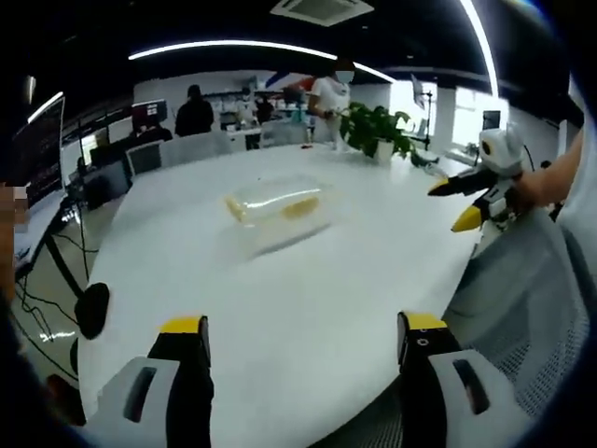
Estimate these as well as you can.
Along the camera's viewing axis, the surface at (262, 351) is 16.9 cm out.
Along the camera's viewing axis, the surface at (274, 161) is 85.0 cm out.
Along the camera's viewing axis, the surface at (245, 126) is 354.9 cm out.
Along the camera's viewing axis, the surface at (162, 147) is 85.6 cm out.
